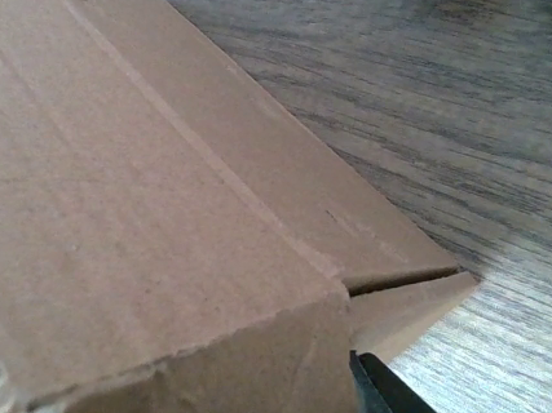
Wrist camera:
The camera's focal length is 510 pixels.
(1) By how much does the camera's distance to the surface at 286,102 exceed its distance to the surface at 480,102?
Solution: 37 mm
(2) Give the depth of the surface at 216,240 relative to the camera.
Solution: 81 mm
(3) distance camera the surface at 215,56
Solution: 198 mm
